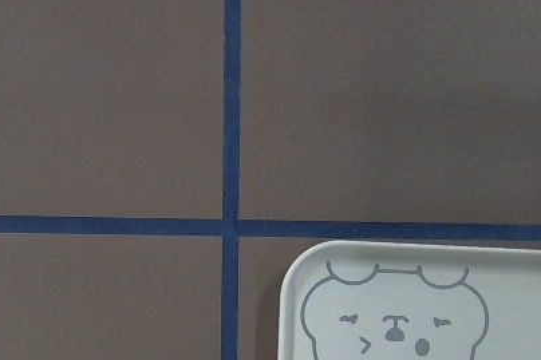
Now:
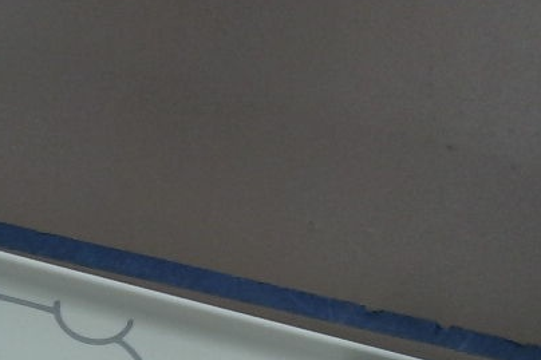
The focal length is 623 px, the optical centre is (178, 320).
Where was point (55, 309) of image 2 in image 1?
[418, 271]
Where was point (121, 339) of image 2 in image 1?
[463, 281]
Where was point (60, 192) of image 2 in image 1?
[403, 193]
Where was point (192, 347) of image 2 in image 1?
[507, 278]
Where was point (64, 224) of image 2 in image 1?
[410, 214]
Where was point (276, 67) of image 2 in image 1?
[525, 74]
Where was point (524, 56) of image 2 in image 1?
out of view
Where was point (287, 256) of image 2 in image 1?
out of view
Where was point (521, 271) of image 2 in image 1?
out of view
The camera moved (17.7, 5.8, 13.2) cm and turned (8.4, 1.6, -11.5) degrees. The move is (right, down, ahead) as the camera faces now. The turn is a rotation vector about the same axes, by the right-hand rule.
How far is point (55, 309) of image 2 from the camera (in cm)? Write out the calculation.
Match in image 1: (418, 271)
Lens distortion: small
Without the rotation = (418, 271) rotated by (-8.4, -1.6, 11.5) degrees = (395, 409)
Parallax in x = 395 − 55 = 340 px
Pixels from centre = 395 − 178 = 217 px
Depth = (focal length × move right − pixels from centre × move ahead) ÷ parallax = (623 × 17.7 − 217 × 13.2) ÷ 340 = (11027.1 − 2864.4) ÷ 340 = 8162.7 ÷ 340 = 24.0 cm
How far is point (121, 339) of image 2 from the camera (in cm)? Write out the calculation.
Match in image 1: (463, 281)
Lens distortion: small
Without the rotation = (463, 281) rotated by (-8.4, -1.6, 11.5) degrees = (437, 428)
Parallax in x = 437 − 121 = 316 px
Pixels from centre = 437 − 178 = 259 px
Depth = (focal length × move right − pixels from centre × move ahead) ÷ parallax = (623 × 17.7 − 259 × 13.2) ÷ 316 = (11027.1 − 3418.8) ÷ 316 = 7608.3 ÷ 316 = 24.1 cm
